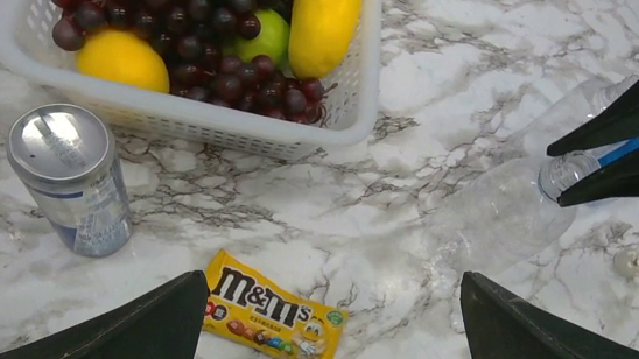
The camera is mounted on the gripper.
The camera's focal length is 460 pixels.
fingers to the fruit basket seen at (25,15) forward along the tool axis (millimeters) = 220
the fruit basket left-right relation to gripper = left
